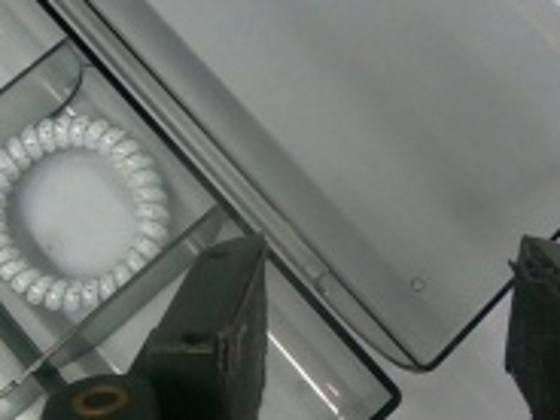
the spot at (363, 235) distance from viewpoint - 7.3 inches.
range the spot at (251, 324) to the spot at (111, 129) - 4.4 inches.
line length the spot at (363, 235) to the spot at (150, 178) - 2.4 inches.
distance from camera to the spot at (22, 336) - 7.1 inches.
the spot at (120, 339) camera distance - 7.1 inches.
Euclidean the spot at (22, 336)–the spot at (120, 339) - 1.0 inches.
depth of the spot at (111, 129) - 7.3 inches.
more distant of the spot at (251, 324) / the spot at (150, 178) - The spot at (150, 178).
